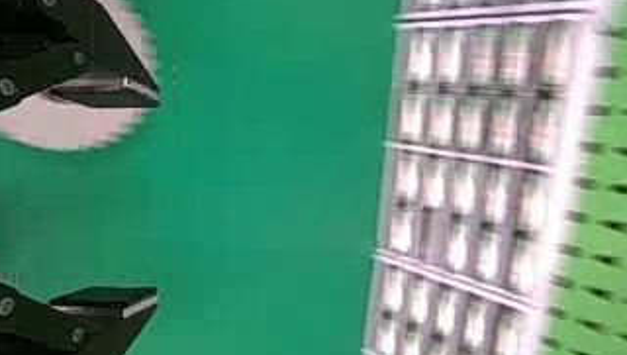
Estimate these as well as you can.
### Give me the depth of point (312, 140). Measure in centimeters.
49.3

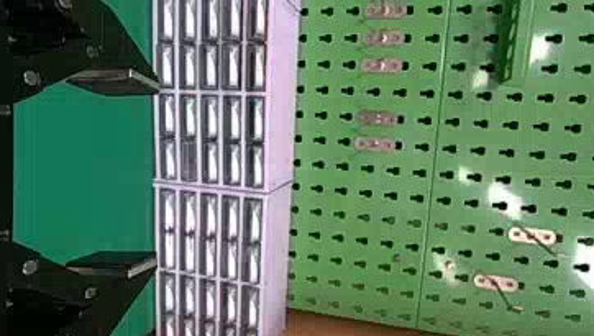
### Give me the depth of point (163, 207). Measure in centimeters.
65.5

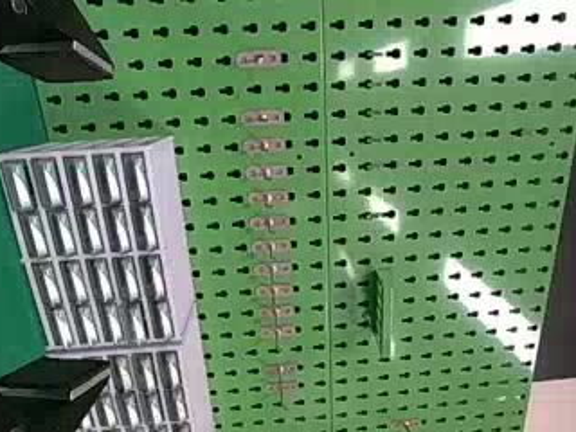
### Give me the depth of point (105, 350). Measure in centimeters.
65.7

